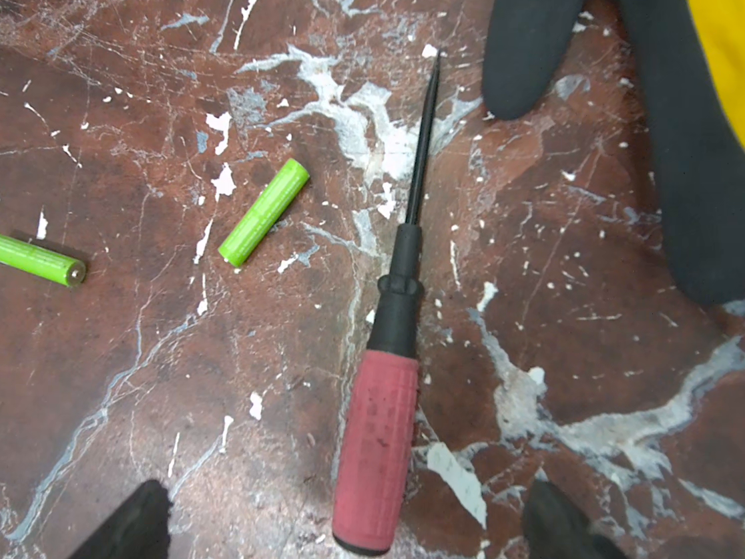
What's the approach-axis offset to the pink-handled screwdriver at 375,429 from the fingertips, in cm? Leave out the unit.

3.8

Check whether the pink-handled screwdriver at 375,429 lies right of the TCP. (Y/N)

Y

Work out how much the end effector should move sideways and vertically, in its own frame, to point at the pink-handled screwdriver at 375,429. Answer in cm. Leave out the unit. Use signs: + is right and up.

(1.2, -2.2)

